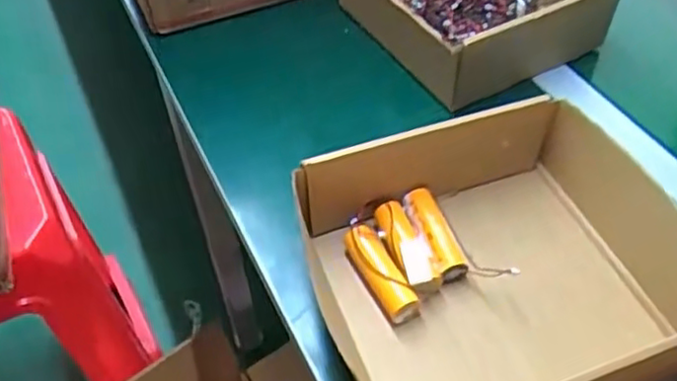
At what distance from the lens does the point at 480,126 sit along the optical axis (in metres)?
0.47

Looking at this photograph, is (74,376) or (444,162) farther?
(74,376)

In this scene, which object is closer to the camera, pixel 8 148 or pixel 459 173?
pixel 459 173

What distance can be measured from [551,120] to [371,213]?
0.15 metres

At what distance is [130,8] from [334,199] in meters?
0.39

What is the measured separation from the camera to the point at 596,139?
1.586 feet

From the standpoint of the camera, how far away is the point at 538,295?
17.54 inches

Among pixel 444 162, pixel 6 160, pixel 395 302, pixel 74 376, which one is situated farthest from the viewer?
pixel 74 376

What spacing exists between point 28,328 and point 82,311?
638mm

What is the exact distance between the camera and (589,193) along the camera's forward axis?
50.0 centimetres

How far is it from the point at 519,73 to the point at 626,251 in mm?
187

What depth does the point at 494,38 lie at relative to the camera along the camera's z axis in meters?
0.53

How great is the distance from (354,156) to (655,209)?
22.3 cm

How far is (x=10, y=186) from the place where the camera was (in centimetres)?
83.0

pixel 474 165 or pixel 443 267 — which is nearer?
pixel 443 267

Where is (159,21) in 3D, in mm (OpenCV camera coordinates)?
(-181, -171, 670)

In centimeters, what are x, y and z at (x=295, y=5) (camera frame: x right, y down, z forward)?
(-4.6, -19.6, 70.4)

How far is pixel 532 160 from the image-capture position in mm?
519

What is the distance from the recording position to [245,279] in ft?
3.70

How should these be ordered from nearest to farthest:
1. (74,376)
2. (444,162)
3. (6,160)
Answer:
1. (444,162)
2. (6,160)
3. (74,376)

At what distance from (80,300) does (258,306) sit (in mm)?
462

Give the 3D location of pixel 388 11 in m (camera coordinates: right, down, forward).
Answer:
(0.055, -0.196, 0.727)

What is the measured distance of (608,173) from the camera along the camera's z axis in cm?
48.9
